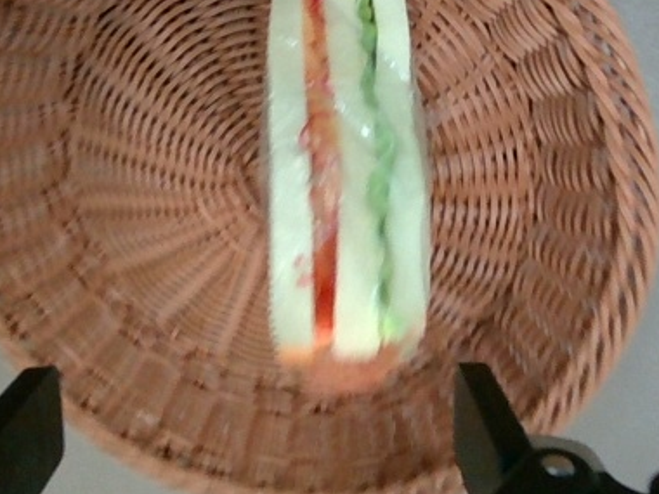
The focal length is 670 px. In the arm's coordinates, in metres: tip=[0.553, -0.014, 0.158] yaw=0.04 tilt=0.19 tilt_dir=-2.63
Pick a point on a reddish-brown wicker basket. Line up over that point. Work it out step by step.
Reddish-brown wicker basket: pixel (101, 160)
Spot straight below the gripper: (325, 298)
Offset right in the picture ≈ -0.126 m
Offset up in the picture ≈ 0.011 m
Picture right, in the arm's axes = (cos(yaw), sin(yaw)) = (cos(0.04), sin(0.04)) = (0.999, 0.040)
Picture up, in the arm's axes = (-sin(yaw), cos(yaw)) = (-0.040, 0.999)
Move = offset right * picture right + offset up * picture up = -0.126 * (0.999, 0.040) + 0.011 * (-0.040, 0.999) = (-0.126, 0.006) m
New position = tip + move = (0.553, -0.014) + (-0.126, 0.006) = (0.427, -0.008) m
Distance to move = sqrt((-0.126)^2 + 0.006^2) = 0.126 m
Lined up before moving (within 0.02 m)? 0.126 >= 0.02, so no
